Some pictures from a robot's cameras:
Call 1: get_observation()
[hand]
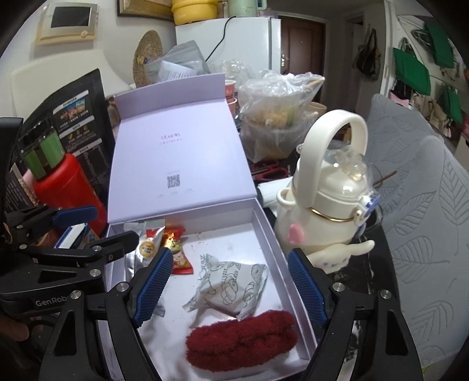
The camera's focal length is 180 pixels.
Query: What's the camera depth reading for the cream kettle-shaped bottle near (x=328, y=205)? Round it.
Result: 13cm
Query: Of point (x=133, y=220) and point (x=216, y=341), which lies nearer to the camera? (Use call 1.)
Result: point (x=216, y=341)
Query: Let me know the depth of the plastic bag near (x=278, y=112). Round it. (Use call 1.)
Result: 32cm
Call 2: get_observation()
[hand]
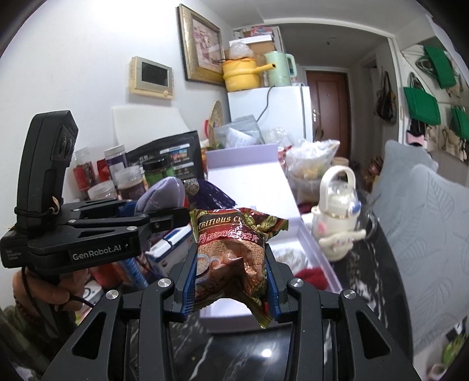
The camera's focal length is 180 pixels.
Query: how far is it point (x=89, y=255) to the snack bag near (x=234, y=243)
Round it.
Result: 9cm
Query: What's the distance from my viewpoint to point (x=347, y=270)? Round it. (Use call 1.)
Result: 21cm
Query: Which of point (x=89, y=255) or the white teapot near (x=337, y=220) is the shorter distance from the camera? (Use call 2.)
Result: point (x=89, y=255)
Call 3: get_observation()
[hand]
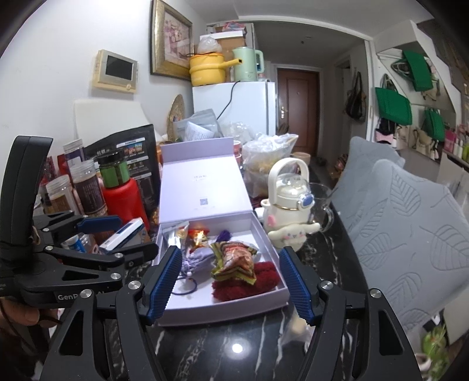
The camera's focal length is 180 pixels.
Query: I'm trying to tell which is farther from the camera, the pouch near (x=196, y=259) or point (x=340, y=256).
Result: point (x=340, y=256)
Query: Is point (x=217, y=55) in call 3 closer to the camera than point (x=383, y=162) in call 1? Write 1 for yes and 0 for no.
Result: 0
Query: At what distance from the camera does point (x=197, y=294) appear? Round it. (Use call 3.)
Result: 29cm
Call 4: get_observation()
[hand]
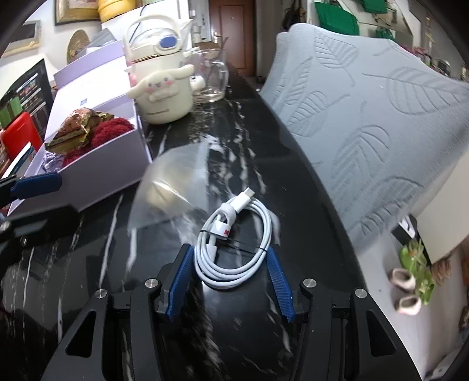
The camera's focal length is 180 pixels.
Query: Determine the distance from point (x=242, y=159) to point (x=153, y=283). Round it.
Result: 16cm
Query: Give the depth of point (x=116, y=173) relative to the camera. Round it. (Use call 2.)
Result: 31cm
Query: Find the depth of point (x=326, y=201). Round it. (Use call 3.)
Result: 37cm
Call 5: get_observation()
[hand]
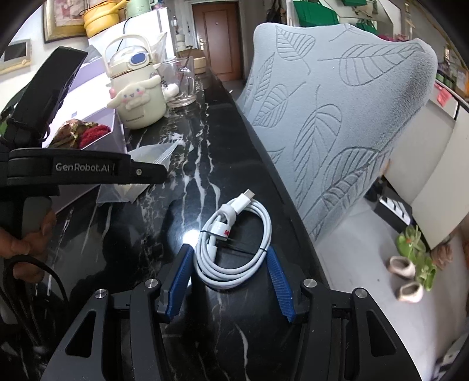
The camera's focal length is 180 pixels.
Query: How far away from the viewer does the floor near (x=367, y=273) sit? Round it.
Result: 72cm
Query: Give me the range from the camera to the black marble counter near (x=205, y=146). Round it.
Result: 23cm
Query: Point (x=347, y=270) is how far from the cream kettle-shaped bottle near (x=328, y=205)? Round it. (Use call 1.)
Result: 16cm
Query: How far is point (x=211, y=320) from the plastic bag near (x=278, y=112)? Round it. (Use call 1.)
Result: 37cm
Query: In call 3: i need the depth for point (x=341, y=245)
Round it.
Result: 37cm
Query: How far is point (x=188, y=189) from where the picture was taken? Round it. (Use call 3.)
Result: 46cm
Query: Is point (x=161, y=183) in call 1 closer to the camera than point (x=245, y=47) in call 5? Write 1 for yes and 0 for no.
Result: 1
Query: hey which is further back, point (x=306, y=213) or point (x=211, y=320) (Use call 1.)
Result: point (x=211, y=320)
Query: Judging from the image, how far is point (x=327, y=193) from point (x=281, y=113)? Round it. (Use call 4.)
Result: 29cm
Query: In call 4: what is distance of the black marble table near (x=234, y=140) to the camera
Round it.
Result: 22cm
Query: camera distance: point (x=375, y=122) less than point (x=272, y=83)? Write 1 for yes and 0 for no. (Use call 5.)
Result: 1
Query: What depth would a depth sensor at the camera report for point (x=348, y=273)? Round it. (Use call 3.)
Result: 30cm
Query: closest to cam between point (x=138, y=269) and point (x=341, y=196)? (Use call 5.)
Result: point (x=138, y=269)
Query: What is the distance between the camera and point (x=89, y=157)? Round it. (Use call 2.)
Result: 34cm
